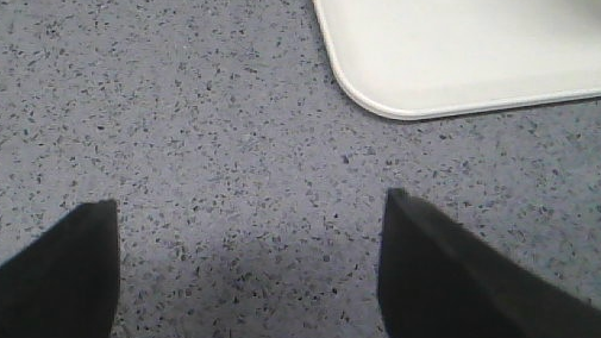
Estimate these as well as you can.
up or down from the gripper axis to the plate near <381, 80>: down
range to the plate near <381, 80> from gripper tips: 0.20 m
